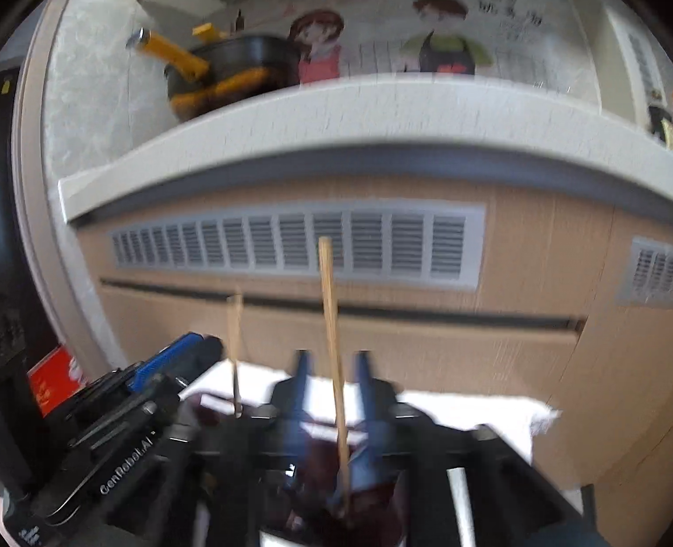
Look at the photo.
Give me the depth of the spot at pixel (122, 446).
=> 63 millimetres.
The spot at pixel (434, 338) closer than 100 millimetres to the lens?
=> No.
Which is nearer to us in this shot, the spot at pixel (542, 174) or the spot at pixel (212, 143)?
=> The spot at pixel (542, 174).
depth of the spot at pixel (427, 387)
=> 304 millimetres.
The spot at pixel (296, 252) or the spot at pixel (365, 128): which one is farther away from the camera?
=> The spot at pixel (296, 252).
